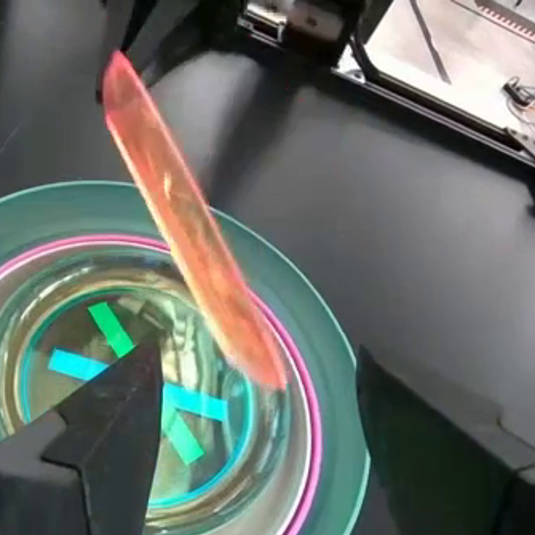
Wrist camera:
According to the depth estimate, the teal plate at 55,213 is 0.302 m from the camera.
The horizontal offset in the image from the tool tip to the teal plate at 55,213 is 0.101 m to the left.
